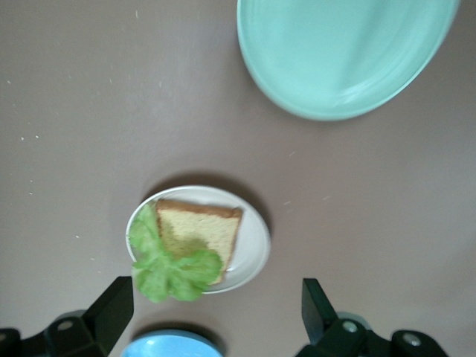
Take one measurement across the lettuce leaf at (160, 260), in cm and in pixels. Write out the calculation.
Physical span ≈ 14.2 cm
Edge pixels: (128, 238), (204, 290)
Span in the image = √((204 − 128)² + (290 − 238)²) = 92 px
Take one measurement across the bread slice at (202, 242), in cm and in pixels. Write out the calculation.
Physical span ≈ 10.5 cm
Edge pixels: (161, 237), (234, 247)
Span in the image = √((234 − 161)² + (247 − 237)²) = 74 px
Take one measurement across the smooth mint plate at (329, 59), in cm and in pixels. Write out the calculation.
Physical span ≈ 18.5 cm
Edge pixels: (244, 60), (430, 60)
Span in the image = 430 − 244 = 186 px
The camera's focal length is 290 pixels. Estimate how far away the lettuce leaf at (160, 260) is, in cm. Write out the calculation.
Distance from the camera = focal length × physical span / span in the image = 290 × 14.2 / 92 = 44.8 cm
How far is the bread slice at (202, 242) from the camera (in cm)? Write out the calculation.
Distance from the camera = focal length × physical span / span in the image = 290 × 10.5 / 74 = 41.1 cm
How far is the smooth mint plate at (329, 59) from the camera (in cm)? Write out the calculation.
Distance from the camera = focal length × physical span / span in the image = 290 × 18.5 / 186 = 28.8 cm
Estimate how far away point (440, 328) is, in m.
0.547
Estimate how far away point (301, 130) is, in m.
0.348
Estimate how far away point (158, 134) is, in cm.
35.5
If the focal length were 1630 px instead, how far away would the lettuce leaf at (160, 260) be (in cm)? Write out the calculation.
Distance from the camera = focal length × physical span / span in the image = 1630 × 14.2 / 92 = 251.6 cm
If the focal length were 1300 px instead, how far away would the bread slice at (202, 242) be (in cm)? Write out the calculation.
Distance from the camera = focal length × physical span / span in the image = 1300 × 10.5 / 74 = 184.5 cm
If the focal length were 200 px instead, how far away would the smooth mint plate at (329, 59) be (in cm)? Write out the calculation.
Distance from the camera = focal length × physical span / span in the image = 200 × 18.5 / 186 = 19.9 cm
